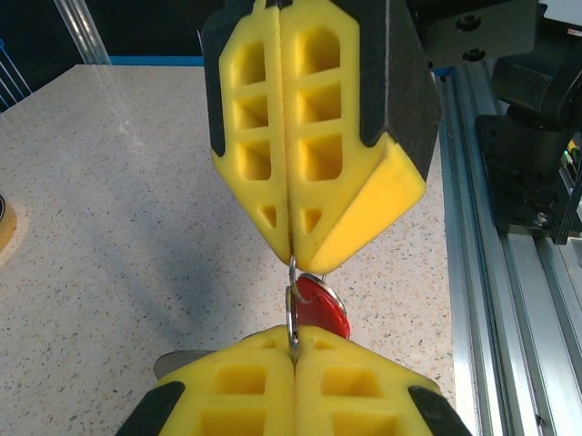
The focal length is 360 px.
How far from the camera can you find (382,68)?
6.9cm

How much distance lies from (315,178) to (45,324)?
321 millimetres

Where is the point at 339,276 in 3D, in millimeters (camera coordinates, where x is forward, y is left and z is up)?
(308, -42, -51)

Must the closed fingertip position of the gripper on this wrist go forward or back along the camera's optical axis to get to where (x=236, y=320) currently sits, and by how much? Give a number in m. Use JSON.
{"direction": "forward", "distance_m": 0.195}

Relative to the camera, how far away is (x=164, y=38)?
71.9 centimetres

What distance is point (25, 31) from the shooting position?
63.5cm

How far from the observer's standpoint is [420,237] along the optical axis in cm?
33.1

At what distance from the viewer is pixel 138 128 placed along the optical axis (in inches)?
20.53

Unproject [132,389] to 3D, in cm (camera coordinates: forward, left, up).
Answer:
(25.6, 11.6, -12.5)

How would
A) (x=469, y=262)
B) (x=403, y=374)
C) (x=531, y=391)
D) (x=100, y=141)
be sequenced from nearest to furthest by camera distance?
(x=403, y=374) < (x=531, y=391) < (x=469, y=262) < (x=100, y=141)

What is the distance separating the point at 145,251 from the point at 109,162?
0.606 ft

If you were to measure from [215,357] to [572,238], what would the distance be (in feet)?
1.19

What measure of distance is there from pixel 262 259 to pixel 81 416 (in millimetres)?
178

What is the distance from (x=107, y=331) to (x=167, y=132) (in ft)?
1.01

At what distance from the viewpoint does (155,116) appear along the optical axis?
21.33 inches

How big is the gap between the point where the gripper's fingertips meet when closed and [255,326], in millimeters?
199

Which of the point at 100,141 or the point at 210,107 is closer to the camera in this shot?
the point at 210,107

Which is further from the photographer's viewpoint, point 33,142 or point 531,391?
point 33,142

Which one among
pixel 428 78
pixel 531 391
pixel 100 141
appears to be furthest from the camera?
pixel 100 141

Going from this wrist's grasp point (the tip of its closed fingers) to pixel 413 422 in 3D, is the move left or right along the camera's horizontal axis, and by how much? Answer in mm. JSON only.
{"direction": "right", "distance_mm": 18}

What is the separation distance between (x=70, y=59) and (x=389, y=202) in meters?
0.86

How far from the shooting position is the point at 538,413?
0.23 m

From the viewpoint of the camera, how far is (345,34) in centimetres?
7.3

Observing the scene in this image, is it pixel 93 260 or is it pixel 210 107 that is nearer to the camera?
pixel 210 107

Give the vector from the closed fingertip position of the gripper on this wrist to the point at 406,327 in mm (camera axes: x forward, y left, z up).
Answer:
(177, -88, -50)

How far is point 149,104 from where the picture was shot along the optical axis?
571 mm

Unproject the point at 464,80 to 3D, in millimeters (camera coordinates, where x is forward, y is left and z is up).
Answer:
(539, -266, 211)
